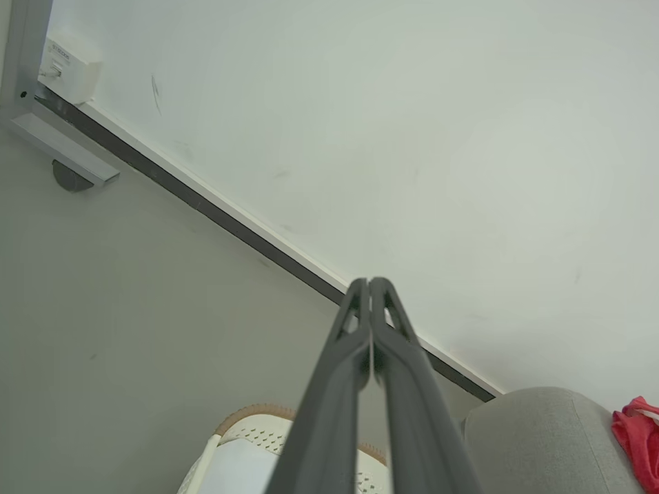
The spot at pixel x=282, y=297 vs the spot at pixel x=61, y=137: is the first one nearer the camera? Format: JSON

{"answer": false}

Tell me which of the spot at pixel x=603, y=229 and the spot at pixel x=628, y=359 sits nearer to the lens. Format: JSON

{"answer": "spot at pixel x=603, y=229"}

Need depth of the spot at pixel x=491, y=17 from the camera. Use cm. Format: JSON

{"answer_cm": 48.8}

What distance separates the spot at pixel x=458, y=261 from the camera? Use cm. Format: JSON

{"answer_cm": 71.7}

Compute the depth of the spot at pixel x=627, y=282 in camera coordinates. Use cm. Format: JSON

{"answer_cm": 65.4}

